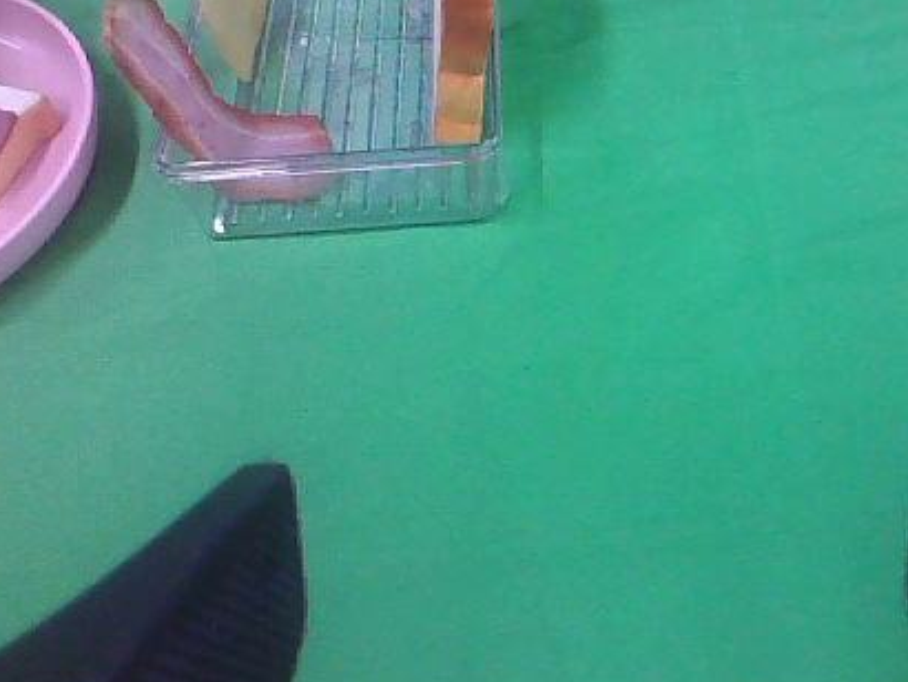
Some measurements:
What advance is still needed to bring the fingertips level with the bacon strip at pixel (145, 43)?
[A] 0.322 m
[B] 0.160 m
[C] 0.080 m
[A]

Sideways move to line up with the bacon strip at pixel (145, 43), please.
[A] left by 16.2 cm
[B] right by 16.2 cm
[A]

